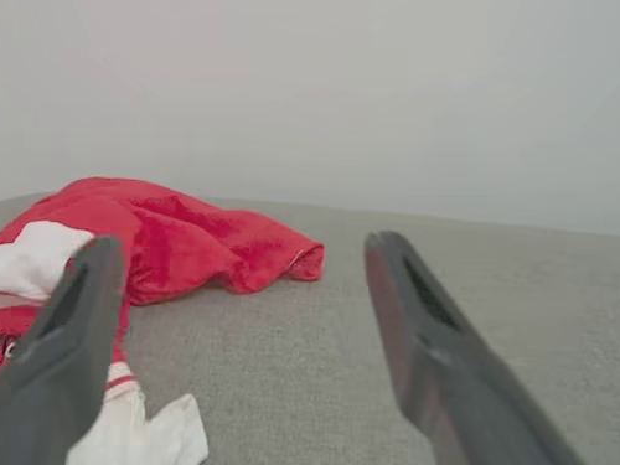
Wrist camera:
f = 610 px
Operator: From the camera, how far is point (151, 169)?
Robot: 65.0 centimetres.
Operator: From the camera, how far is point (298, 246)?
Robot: 38.6 centimetres.
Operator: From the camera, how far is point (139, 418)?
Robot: 28.0 centimetres.
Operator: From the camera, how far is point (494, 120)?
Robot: 62.3 centimetres.
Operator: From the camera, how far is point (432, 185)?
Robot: 65.9 centimetres.
